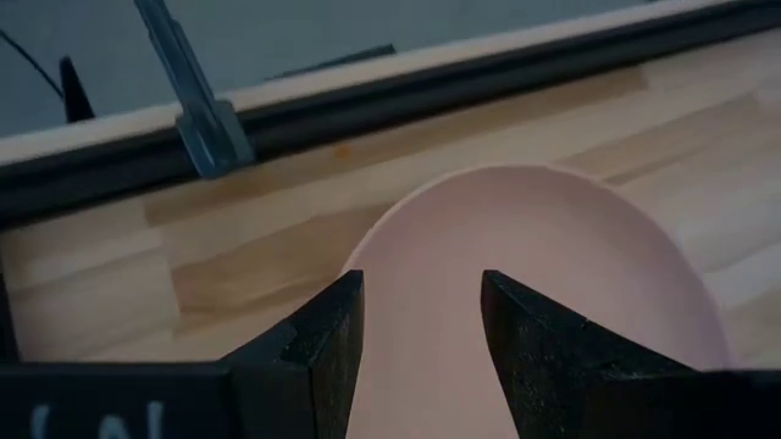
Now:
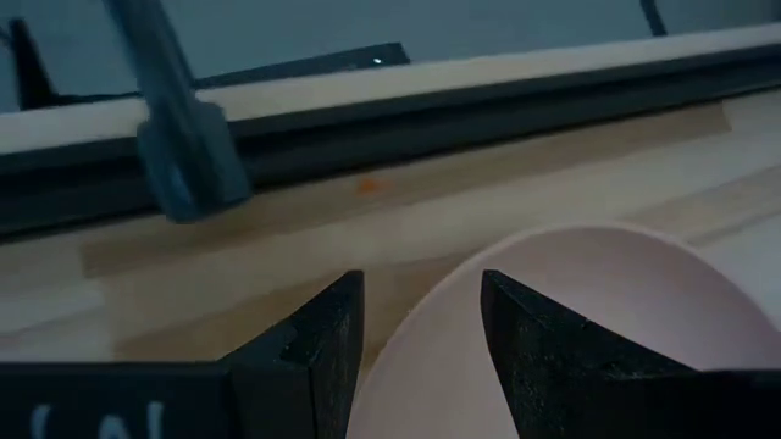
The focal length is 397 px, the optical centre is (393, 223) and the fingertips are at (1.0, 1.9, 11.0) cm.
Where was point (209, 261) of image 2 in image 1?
[230, 211]
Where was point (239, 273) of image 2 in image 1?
[252, 219]
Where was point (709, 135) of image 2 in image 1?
[627, 94]
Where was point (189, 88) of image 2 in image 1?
[209, 93]
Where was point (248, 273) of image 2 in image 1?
[258, 219]
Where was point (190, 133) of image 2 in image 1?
[213, 120]
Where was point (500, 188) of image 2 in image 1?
[447, 146]
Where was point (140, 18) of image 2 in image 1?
[177, 51]
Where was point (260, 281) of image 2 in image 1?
[267, 224]
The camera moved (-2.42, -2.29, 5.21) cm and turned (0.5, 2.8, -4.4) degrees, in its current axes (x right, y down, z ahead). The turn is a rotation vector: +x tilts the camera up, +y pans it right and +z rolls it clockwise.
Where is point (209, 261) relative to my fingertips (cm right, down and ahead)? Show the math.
Same point in image 1: (230, 211)
Lens distortion: small
Without the rotation = (230, 211) rotated by (-0.5, -2.8, 4.4) degrees = (208, 201)
Disparity in y = 201 − 261 = -60 px
Pixels from centre = 201 − 223 = -22 px
Depth = (focal length × move down − pixels from centre × move ahead) / disparity = (397 × (-2.29) − (-22) × 5.21) / (-60) = (-909.13 − (-114.62)) / (-60) = -794.51 / (-60) = 13.2 cm
Right of the camera = (x − centre x) × depth / focal length = (209 − 393) × 13.2 / 397 = -6.1 cm
Down from the camera = (y − centre y) × depth / focal length = (261 − 223) × 13.2 / 397 = 1.3 cm
From the fingertips = (right, down, depth) − fingertips = (-6.1, 1.3, 13.2) − (1.0, 1.9, 11.0) = (-7.1, -0.6, 2.2) cm
Between the fingers? no
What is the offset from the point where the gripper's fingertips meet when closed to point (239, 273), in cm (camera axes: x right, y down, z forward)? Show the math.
Same point in image 1: (252, 219)
Lens distortion: small
Without the rotation = (252, 219) rotated by (-0.5, -2.8, 4.4) degrees = (230, 211)
Disparity in y = 211 − 273 = -62 px
Pixels from centre = 211 − 223 = -12 px
Depth = (focal length × move down − pixels from centre × move ahead) / disparity = (397 × (-2.29) − (-12) × 5.21) / (-62) = (-909.13 − (-62.52)) / (-62) = -846.61 / (-62) = 13.7 cm
Right of the camera = (x − centre x) × depth / focal length = (239 − 393) × 13.7 / 397 = -5.3 cm
Down from the camera = (y − centre y) × depth / focal length = (273 − 223) × 13.7 / 397 = 1.7 cm
From the fingertips = (right, down, depth) − fingertips = (-5.3, 1.7, 13.7) − (1.0, 1.9, 11.0) = (-6.3, -0.2, 2.7) cm
Between the fingers? no
